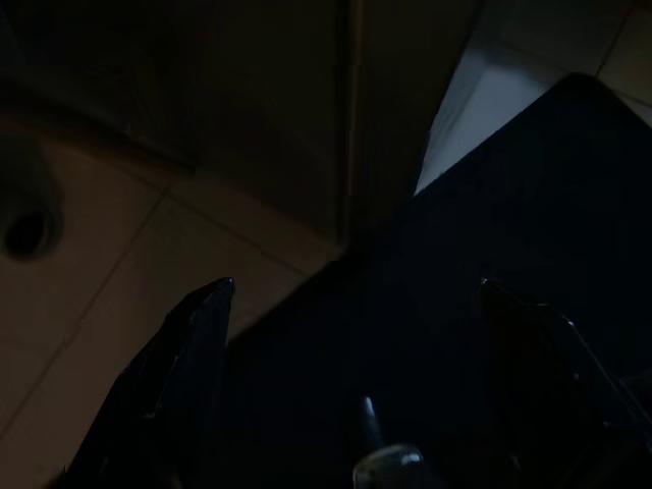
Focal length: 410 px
distance from camera to pixel x=350, y=177 ... 15.5 in
pixel x=30, y=413 distance from lens ... 25.3 in
sensor-to-pixel x=180, y=212 distance ... 27.6 in
measured depth of pixel x=168, y=210 ... 27.7 in
depth reading for pixel x=87, y=306 ... 26.6 in
